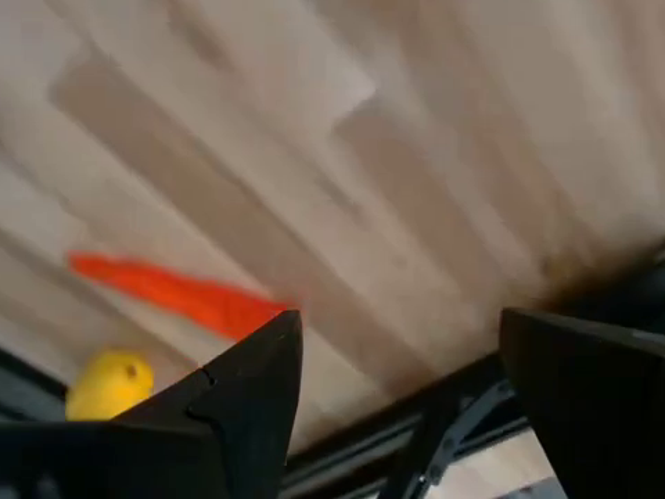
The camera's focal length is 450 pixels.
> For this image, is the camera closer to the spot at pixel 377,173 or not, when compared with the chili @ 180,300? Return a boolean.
true
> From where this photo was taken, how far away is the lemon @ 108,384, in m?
0.299 m.
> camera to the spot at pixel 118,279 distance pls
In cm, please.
29.5 cm from the camera.
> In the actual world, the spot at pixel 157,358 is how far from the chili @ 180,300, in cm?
They're about 6.1 cm apart.
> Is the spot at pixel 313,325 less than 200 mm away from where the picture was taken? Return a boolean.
false
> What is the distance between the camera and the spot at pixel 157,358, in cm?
Roughly 33.4 cm from the viewpoint.
